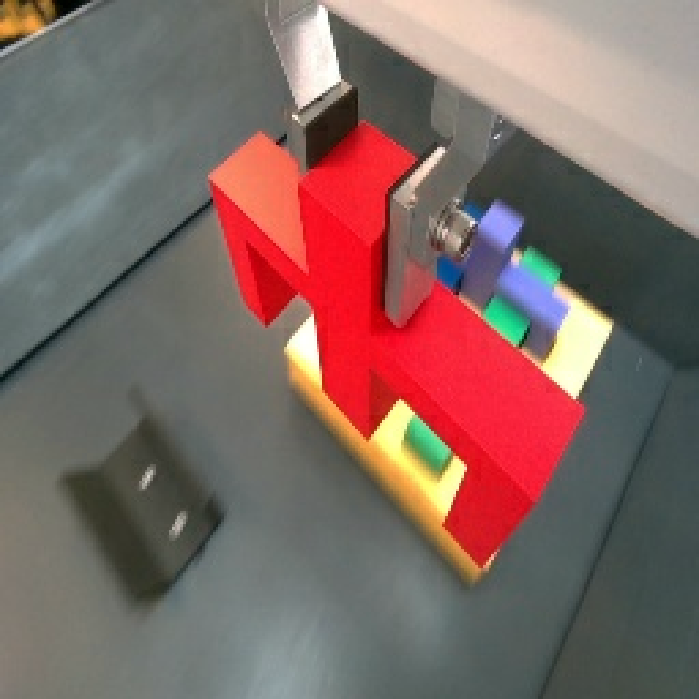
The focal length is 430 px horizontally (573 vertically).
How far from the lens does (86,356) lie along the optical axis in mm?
472

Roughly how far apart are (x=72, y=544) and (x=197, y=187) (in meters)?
0.345

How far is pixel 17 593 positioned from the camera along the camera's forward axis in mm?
372

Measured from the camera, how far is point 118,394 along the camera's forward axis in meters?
0.452

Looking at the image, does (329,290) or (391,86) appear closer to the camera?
(329,290)

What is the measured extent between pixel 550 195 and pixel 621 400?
18.5cm

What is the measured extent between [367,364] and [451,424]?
0.127 feet

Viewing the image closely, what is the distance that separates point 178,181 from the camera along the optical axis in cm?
54.5

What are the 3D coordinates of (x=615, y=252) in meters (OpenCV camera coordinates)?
(0.294, -0.078, 0.453)

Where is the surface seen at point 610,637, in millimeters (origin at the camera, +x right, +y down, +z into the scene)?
(197, 159, 309)

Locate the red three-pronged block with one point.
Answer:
(380, 329)

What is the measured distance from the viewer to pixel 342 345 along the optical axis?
17.2 centimetres

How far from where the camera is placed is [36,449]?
42.6cm

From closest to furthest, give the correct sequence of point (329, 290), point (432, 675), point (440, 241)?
1. point (440, 241)
2. point (329, 290)
3. point (432, 675)

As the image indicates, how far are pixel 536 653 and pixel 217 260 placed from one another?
0.453 meters

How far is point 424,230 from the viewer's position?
11.6cm

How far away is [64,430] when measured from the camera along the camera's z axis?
1.429 ft

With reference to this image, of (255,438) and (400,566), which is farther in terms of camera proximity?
(255,438)
